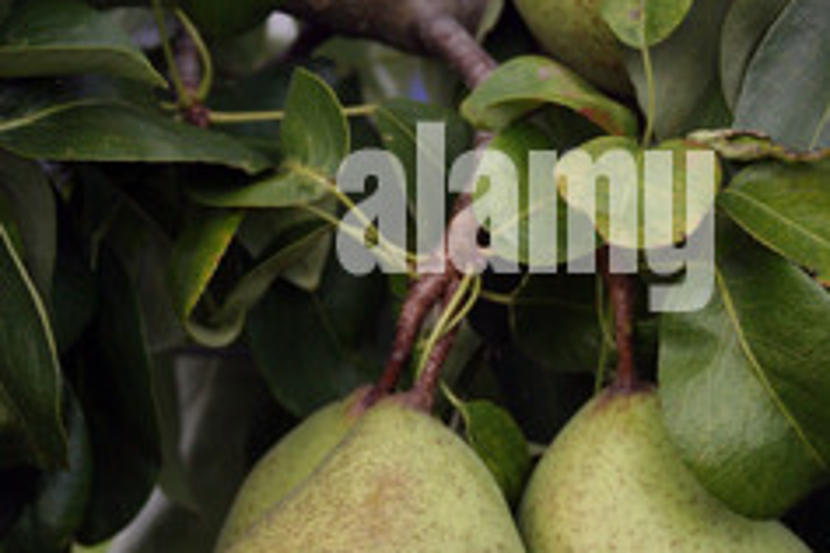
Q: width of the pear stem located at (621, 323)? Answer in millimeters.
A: 3
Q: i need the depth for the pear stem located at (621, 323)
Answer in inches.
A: 20.8
